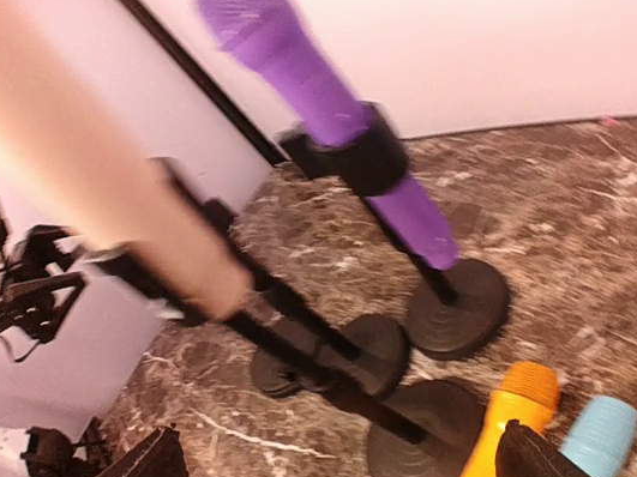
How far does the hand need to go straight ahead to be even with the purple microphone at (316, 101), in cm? 15.5 cm
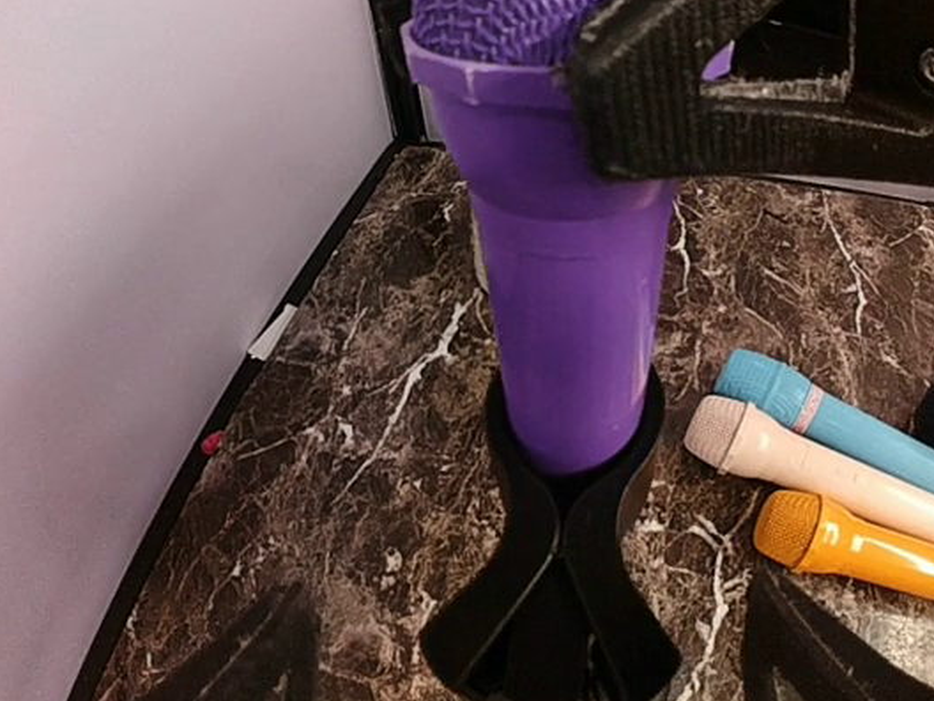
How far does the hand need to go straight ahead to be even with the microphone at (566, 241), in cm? 2.4 cm
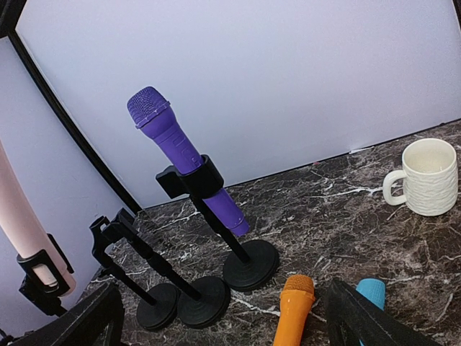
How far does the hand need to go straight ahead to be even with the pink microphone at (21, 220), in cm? 5.2 cm
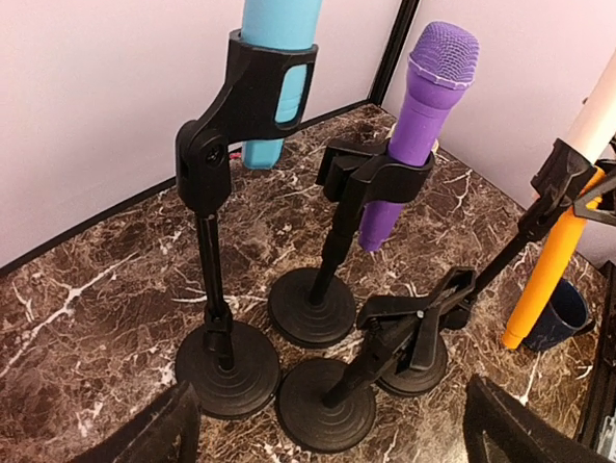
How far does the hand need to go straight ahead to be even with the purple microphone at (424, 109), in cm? 18.4 cm
